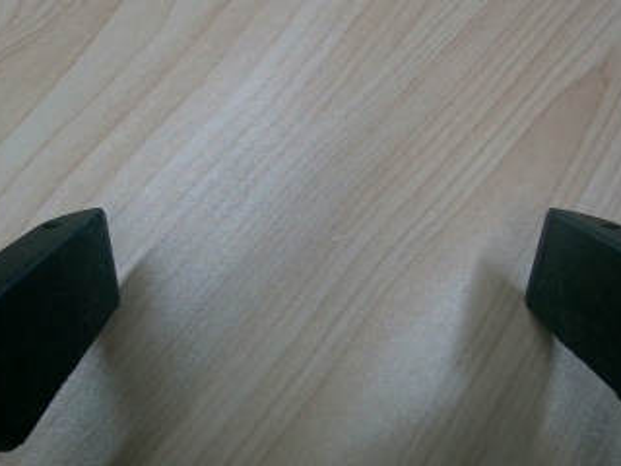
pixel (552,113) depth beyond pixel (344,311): 2.3 centimetres.
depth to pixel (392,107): 11.8 centimetres.
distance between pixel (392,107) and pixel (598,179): 5.6 centimetres.
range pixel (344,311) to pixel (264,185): 3.7 centimetres.
